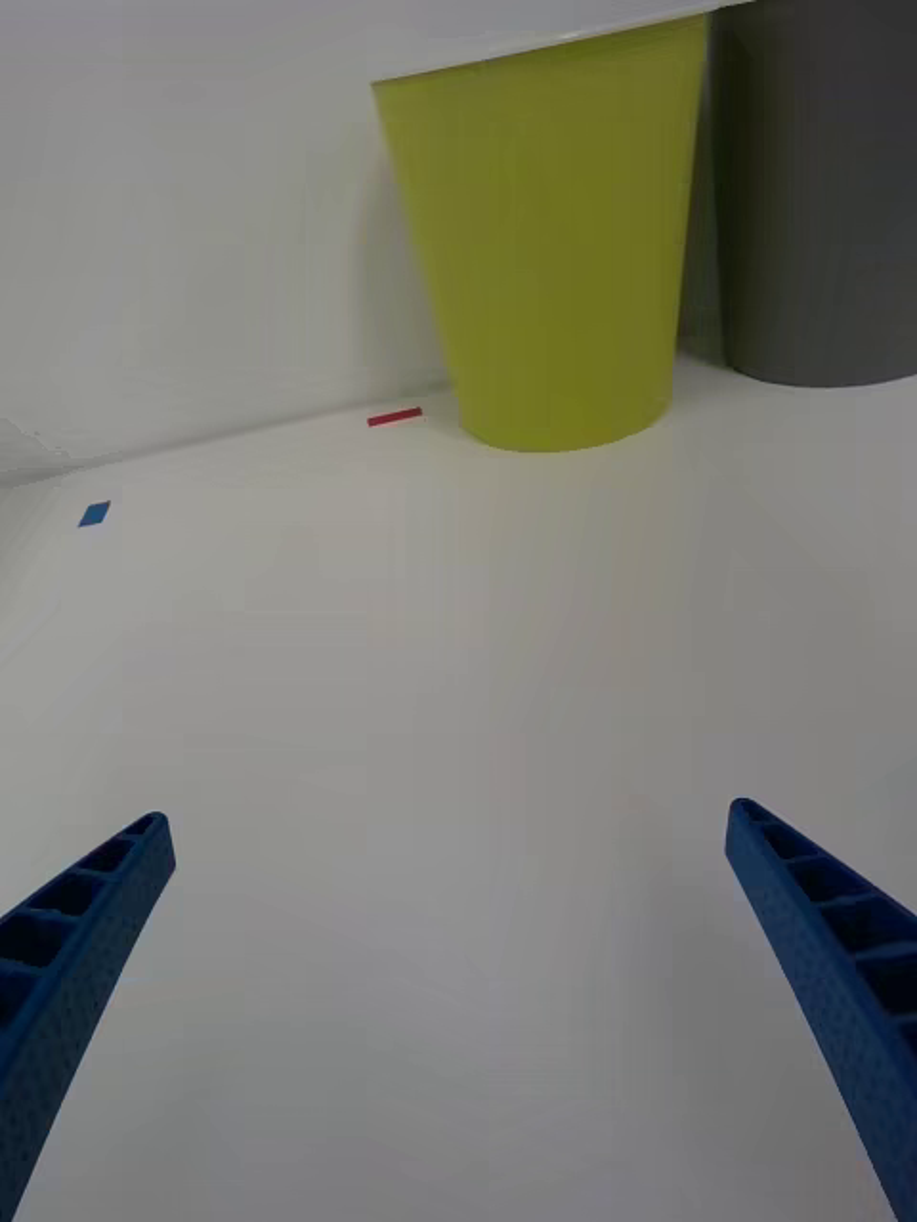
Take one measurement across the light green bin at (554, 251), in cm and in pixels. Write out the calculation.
True span ≈ 23.2 cm
Edges: (539, 50), (621, 439)
Span in the image = √((621 − 539)² + (439 − 50)²) = 398 px
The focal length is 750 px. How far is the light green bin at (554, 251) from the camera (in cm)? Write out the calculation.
Distance = focal length × true span ÷ span in the image = 750 × 23.2 ÷ 398 = 43.7 cm
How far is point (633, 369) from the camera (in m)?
0.50
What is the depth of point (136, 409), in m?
0.63
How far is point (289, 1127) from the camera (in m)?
0.21
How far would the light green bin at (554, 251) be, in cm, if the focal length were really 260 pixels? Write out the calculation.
Distance = focal length × true span ÷ span in the image = 260 × 23.2 ÷ 398 = 15.2 cm
